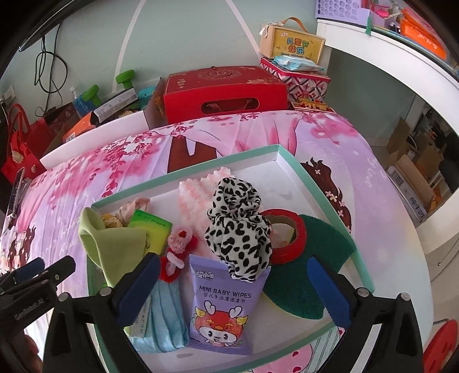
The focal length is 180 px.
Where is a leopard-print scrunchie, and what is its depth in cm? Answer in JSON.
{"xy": [238, 229], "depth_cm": 10.7}
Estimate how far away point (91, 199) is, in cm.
23.3
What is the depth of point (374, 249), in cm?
17.4
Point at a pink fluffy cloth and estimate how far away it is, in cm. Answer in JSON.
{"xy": [194, 201], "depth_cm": 19.9}
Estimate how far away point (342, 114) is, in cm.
79.0
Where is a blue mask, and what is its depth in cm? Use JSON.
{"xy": [166, 321], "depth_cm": 12.9}
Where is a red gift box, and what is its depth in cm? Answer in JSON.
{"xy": [226, 92], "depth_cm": 38.4}
